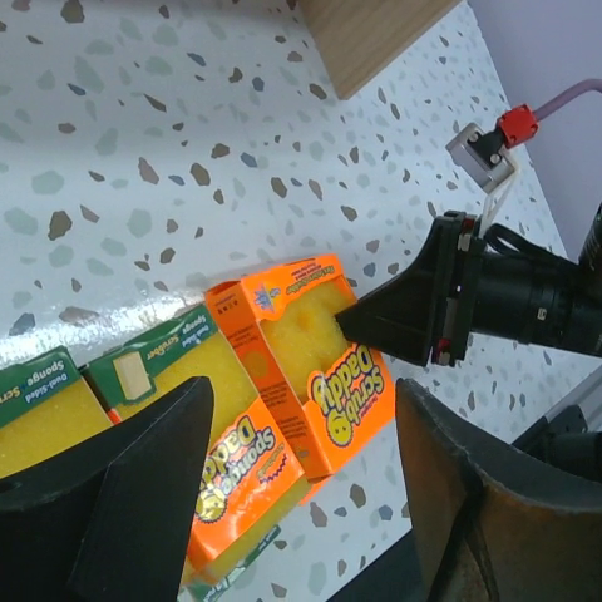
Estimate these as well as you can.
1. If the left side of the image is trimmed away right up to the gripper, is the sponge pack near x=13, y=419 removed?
Yes.
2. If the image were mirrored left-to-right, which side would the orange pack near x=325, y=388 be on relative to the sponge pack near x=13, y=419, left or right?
Left.
